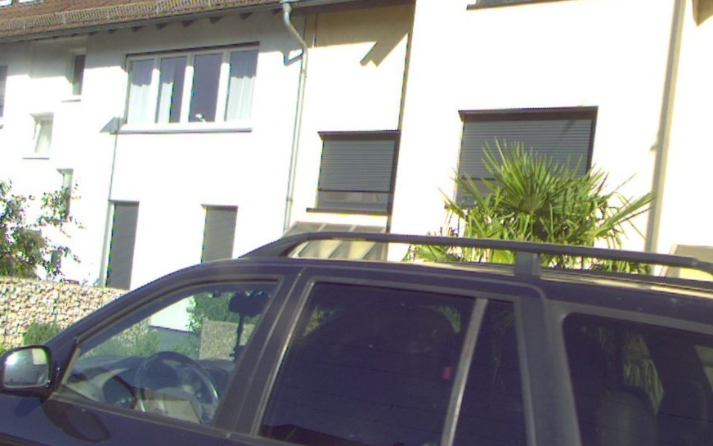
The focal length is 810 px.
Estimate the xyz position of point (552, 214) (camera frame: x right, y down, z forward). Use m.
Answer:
(1.66, -0.06, 6.80)

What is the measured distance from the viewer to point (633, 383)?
181 centimetres

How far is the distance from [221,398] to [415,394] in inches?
36.3

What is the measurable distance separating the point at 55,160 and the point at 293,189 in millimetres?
7031

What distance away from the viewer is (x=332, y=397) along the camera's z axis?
209cm

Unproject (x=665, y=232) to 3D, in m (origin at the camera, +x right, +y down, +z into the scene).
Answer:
(4.04, 0.12, 10.43)

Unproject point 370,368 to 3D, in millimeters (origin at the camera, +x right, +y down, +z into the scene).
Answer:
(38, 373, 2127)

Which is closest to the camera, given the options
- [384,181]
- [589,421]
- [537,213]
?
[589,421]

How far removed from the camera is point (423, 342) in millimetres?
2057

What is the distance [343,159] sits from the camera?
14.2 metres

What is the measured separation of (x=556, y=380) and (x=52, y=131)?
18471mm

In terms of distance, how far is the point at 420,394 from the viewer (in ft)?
6.53

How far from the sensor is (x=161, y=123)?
675 inches

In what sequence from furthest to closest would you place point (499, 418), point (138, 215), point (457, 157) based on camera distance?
point (138, 215) > point (457, 157) > point (499, 418)

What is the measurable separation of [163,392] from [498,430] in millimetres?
1383

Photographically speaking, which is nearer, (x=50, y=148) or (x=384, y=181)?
(x=384, y=181)

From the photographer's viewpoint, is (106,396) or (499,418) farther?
(499,418)

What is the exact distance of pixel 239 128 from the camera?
614 inches

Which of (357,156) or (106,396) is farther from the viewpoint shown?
(357,156)

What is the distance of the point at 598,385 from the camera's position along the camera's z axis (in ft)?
5.80

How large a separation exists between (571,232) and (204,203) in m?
9.84

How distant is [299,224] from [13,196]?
5664mm

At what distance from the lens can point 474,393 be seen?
1.91 meters
